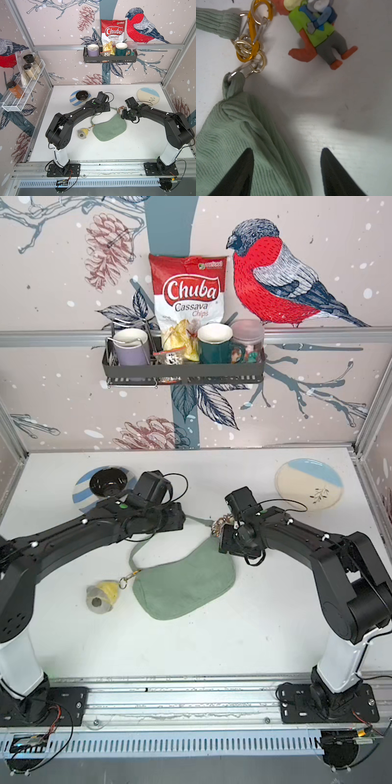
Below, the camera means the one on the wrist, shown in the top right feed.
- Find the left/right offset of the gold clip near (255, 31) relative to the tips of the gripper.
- Something like 2.8 centimeters left.
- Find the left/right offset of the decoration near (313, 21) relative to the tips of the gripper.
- Something like 1.8 centimeters right.
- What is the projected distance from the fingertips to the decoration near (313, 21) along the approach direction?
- 3.6 centimeters along the approach axis.
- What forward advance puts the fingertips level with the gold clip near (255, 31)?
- Roughly 5.9 centimeters ahead of the tips.
